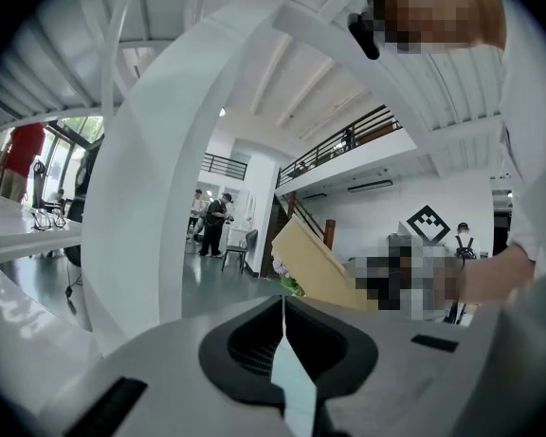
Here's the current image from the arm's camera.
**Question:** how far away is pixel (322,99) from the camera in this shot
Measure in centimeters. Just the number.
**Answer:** 353.7

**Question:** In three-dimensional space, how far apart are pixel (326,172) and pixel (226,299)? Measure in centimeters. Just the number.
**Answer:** 318.9

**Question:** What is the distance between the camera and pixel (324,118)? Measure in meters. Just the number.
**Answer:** 4.156

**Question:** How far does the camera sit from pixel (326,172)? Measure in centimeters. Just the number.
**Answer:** 317.9

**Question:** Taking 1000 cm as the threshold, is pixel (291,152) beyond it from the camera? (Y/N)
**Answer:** N.

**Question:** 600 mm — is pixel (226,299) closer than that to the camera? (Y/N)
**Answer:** N.

